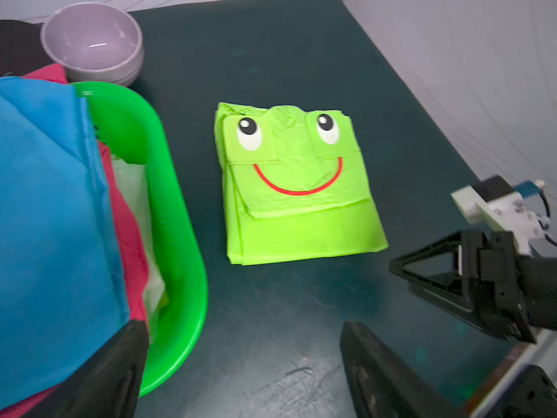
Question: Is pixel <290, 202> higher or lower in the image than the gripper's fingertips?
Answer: higher

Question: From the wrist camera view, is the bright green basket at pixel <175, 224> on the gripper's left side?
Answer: yes

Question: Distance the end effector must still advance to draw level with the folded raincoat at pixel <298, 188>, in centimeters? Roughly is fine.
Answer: 24 centimeters

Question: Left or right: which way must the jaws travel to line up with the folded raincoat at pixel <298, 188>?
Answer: right

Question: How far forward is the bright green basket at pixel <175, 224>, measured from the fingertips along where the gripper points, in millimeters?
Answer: 114 millimeters

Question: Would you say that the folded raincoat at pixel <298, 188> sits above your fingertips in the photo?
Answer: yes

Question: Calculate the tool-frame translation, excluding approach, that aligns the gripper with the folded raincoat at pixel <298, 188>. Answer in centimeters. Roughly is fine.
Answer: 7 centimeters right, then 4 centimeters down

